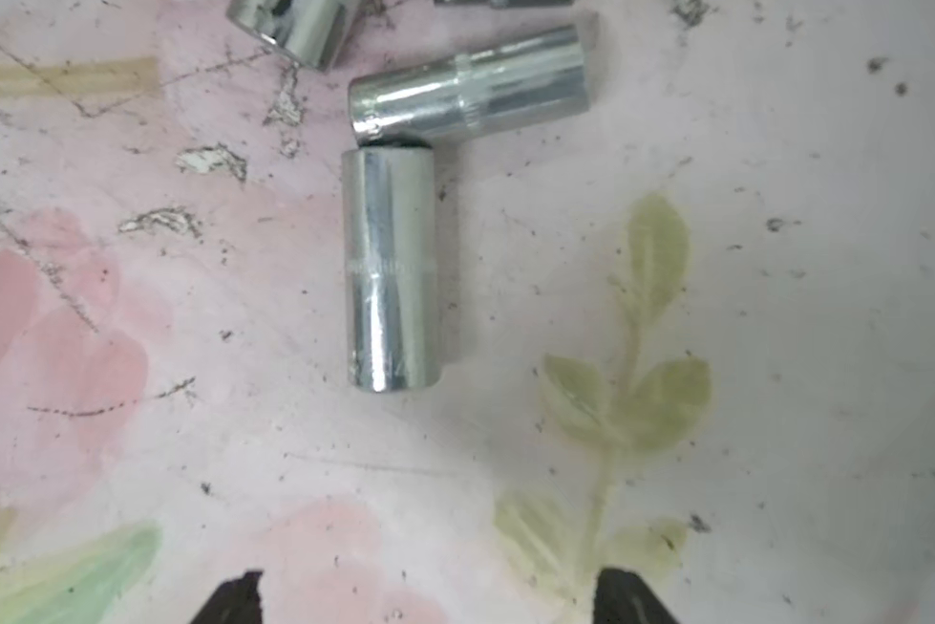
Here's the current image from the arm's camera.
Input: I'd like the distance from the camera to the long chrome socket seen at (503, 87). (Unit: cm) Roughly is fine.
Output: 13 cm or so.
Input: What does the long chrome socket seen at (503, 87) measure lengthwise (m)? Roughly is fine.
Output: Best guess, 0.05 m.
